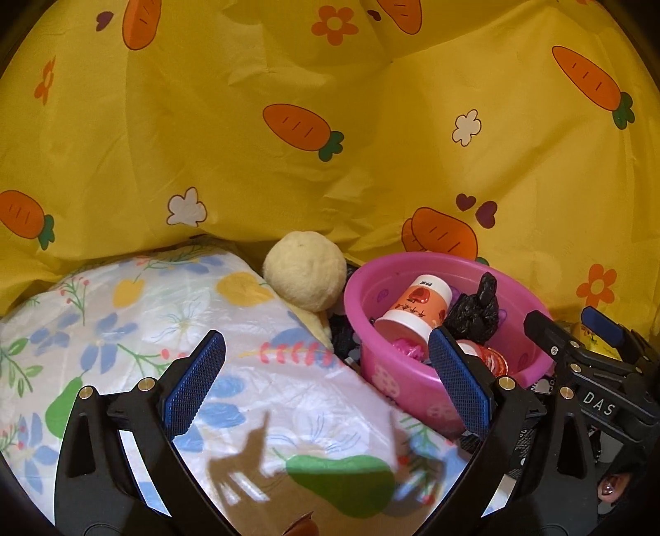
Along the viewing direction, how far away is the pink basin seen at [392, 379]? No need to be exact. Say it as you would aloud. Twenty centimetres
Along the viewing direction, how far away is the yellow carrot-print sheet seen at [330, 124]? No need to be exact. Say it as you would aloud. Forty-three centimetres
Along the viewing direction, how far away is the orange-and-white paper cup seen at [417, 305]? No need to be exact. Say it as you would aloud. Twenty-four centimetres
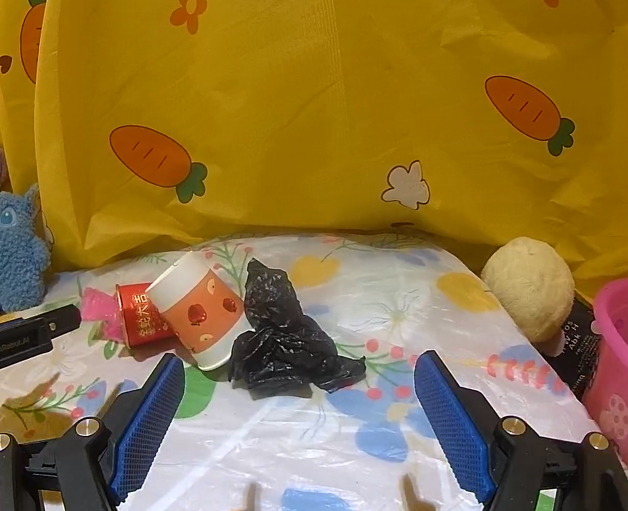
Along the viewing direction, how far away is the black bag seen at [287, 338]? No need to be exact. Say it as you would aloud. Twenty-five centimetres
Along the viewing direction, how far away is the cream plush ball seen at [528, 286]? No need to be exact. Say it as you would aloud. Thirty-five centimetres
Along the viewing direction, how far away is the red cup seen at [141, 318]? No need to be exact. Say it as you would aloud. Twenty-six centimetres
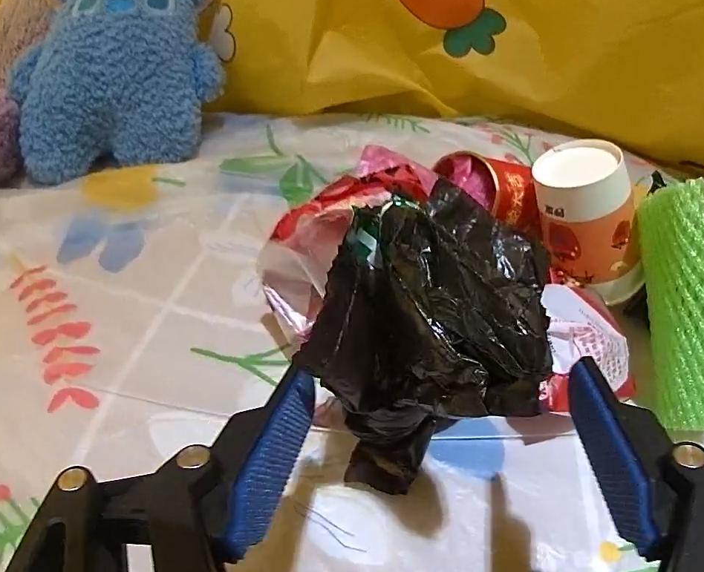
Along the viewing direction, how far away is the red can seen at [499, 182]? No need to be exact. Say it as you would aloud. Twenty-four centimetres
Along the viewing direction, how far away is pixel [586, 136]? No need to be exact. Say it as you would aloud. Forty-one centimetres
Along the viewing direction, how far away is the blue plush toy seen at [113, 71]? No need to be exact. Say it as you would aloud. Twenty-nine centimetres
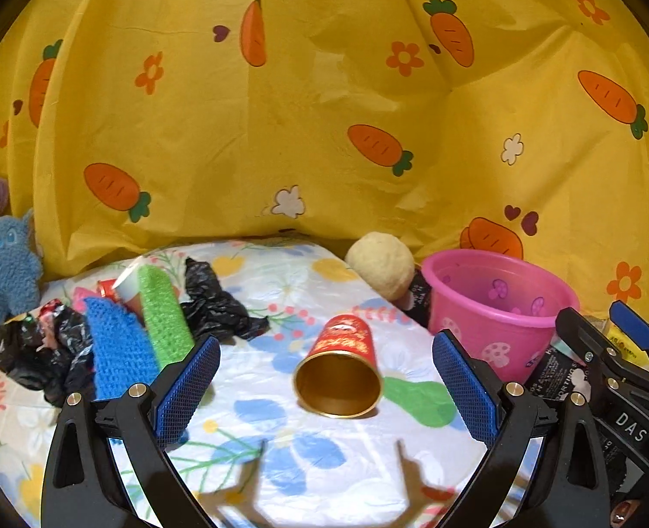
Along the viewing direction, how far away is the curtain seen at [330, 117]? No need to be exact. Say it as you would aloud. Forty-nine centimetres
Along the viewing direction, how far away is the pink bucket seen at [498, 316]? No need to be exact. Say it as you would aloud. Twenty-one centimetres
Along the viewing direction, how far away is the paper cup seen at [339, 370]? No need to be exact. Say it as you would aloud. Twenty-four centimetres
